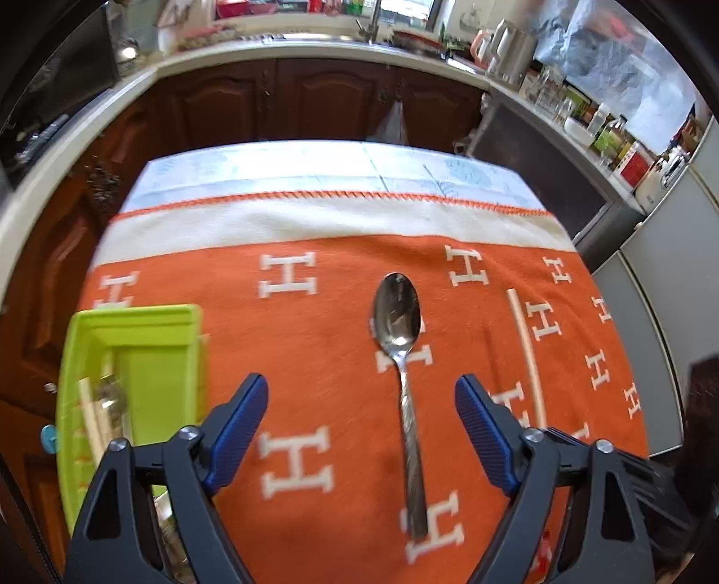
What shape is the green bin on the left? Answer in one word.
Rectangular
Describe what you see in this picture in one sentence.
In a kitchen, a metal spoon and a thin pale stick lie on an orange cloth with white H shapes, with a green bin holding utensils to the left and my open gripper in the foreground.
Say which is more distant from the camera: the desk located at column 315, row 171 or the surface at column 323, row 267. Answer in a sentence.
The farther one is the desk located at column 315, row 171.
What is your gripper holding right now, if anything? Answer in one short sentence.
My gripper is open and isn't holding anything.
